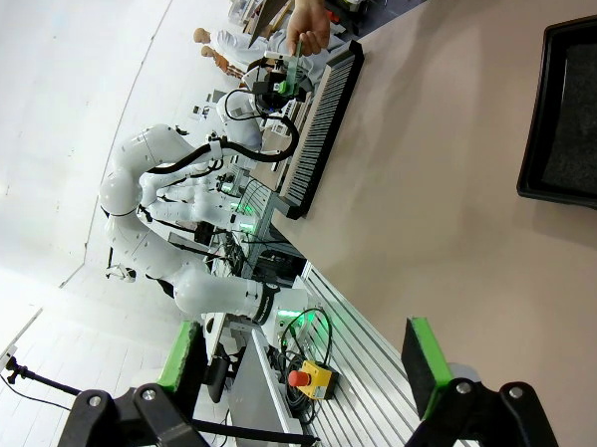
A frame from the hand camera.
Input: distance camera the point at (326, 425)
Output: Close to 753 mm.
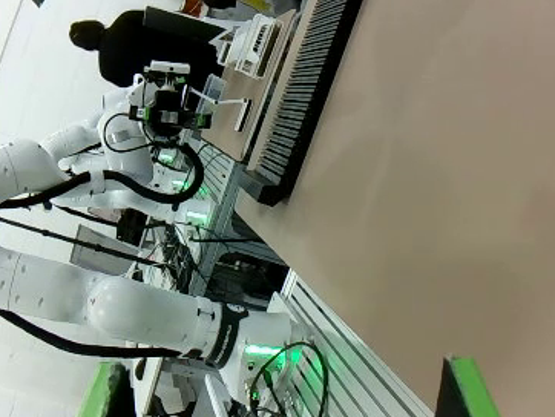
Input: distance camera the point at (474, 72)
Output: Close to 499 mm.
